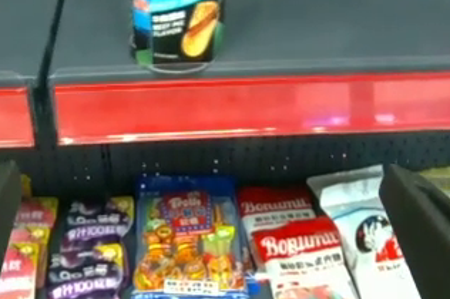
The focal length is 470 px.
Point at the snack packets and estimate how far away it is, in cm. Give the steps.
Position in the image: (191, 244)
Edges: (138, 243), (241, 243)
Span in pixels = 241 - 138 = 103 px
True span: about 15.1 cm
Distance from the camera = focal length * true span / span in pixels = 470 * 15.1 / 103 = 68.9 cm
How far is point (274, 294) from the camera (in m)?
0.657
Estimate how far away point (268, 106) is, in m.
0.320
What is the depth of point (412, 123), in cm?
32.8
